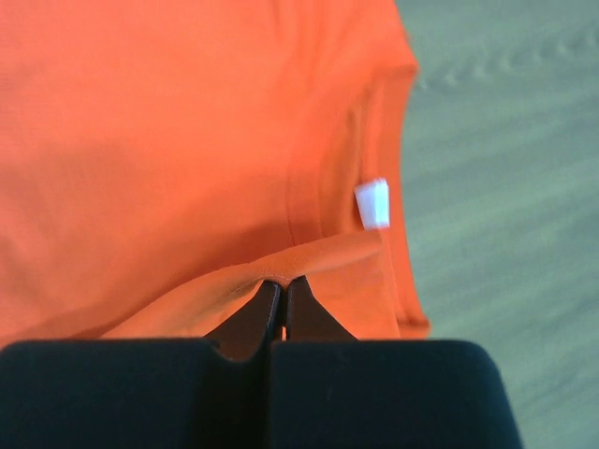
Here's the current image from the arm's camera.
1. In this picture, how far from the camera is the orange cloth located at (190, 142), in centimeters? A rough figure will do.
21 centimeters
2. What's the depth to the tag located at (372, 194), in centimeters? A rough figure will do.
23 centimeters
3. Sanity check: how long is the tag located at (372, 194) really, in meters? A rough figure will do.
0.03 meters
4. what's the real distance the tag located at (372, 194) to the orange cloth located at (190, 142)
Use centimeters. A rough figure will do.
11 centimeters
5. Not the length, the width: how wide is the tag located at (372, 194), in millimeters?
19 millimeters
